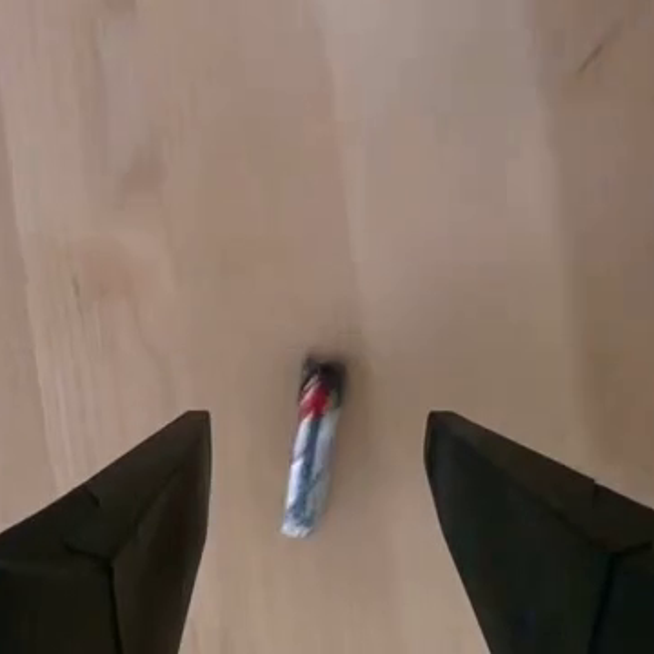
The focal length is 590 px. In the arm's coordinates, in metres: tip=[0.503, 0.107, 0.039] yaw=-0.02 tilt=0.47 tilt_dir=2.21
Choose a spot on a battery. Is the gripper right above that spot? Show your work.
Battery: pixel (324, 373)
Spot straight below the gripper: (363, 415)
Offset right in the image ≈ -0.009 m
Offset up in the image ≈ 0.010 m
Image right, in the arm's axes = (cos(yaw), sin(yaw)) = (cos(-0.02), sin(-0.02)) = (1.000, -0.020)
Image up, in the arm's axes = (-sin(yaw), cos(yaw)) = (0.020, 1.000)
Move = offset right × image right + offset up × image up = -0.009 × (1.000, -0.020) + 0.010 × (0.020, 1.000) = (-0.009, 0.010) m
Goal = tip + move = (0.503, 0.107) + (-0.009, 0.010) = (0.494, 0.117) m
Distance to move = √((-0.009)² + 0.010²) = 0.013 m
Lined up (within 0.02 m)? 0.013 < 0.02, so yes
